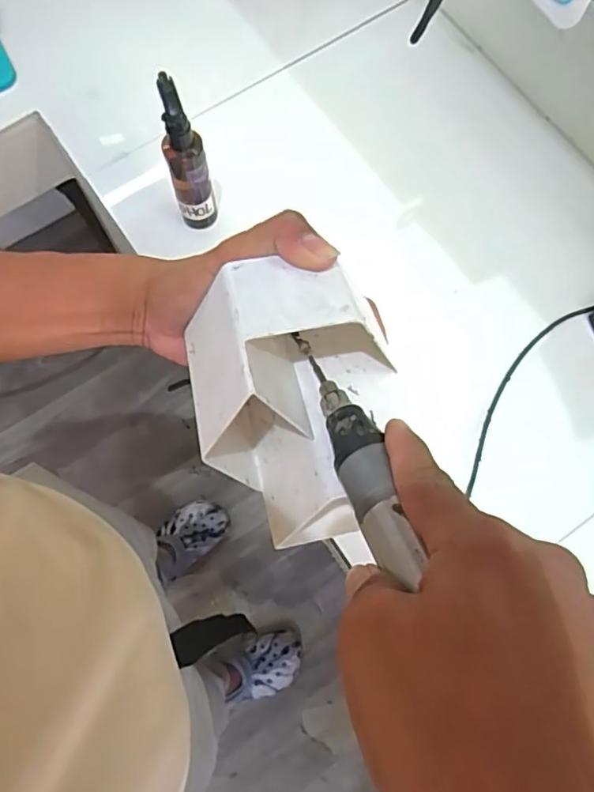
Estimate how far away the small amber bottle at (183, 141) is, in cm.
55.0
